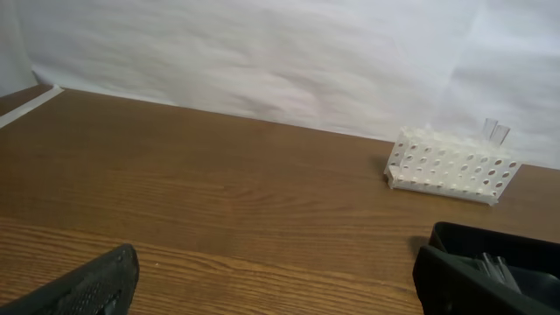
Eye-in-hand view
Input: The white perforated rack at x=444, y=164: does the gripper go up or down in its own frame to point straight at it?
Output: down
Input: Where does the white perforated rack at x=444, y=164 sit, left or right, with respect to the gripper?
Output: right
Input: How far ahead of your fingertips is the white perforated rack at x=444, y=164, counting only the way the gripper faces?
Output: around 34.3 centimetres
